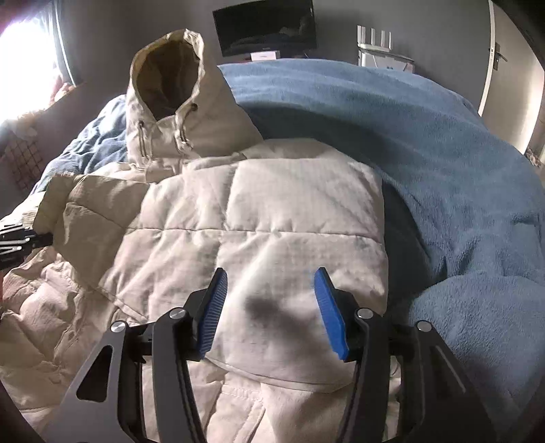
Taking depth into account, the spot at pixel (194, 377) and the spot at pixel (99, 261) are 17.3 centimetres apart.
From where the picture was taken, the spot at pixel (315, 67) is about 44.9 centimetres away.
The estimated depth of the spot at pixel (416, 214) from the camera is 20.3 centimetres.
